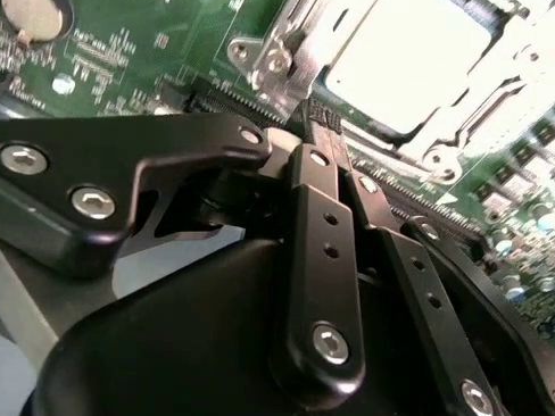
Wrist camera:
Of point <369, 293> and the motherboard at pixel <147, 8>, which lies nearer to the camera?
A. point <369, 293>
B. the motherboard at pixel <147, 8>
A
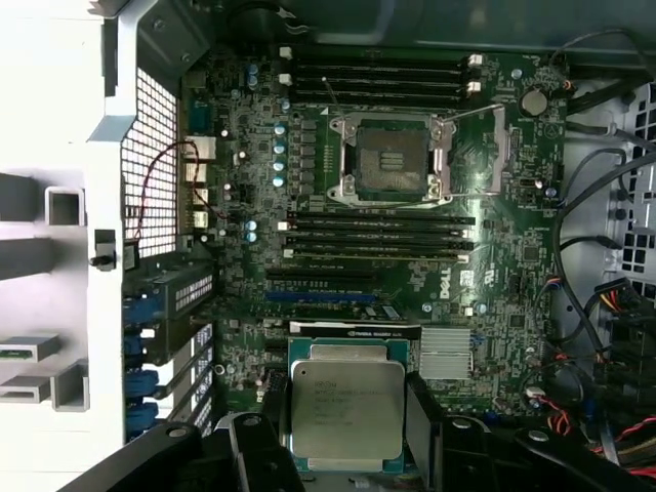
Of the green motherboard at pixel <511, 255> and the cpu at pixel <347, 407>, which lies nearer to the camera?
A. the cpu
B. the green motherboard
A
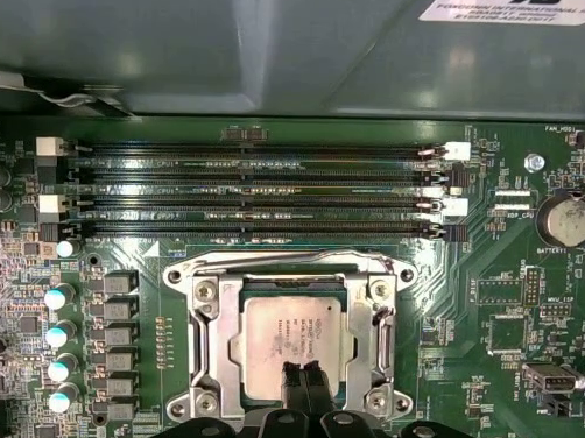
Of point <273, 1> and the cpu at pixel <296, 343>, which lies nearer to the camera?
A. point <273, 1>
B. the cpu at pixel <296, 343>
A
